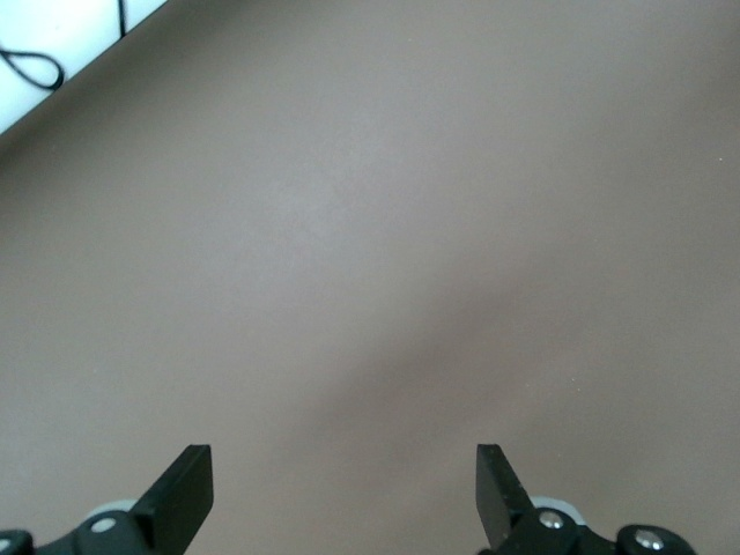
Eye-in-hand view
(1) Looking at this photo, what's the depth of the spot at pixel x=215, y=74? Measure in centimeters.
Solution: around 53.7 cm
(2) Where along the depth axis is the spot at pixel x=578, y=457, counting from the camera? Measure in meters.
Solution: around 0.593 m
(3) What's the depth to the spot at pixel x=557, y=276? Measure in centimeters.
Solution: around 57.2 cm
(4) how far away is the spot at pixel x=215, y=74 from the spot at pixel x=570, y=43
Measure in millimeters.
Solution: around 436 mm
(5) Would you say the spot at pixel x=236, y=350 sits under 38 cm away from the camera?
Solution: nope
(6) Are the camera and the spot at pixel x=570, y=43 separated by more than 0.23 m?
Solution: yep
